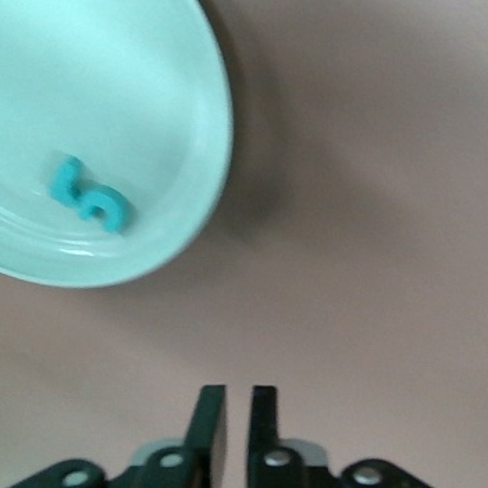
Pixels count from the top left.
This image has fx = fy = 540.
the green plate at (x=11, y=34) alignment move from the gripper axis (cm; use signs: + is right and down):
-11.3, -13.9
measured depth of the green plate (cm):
25.4
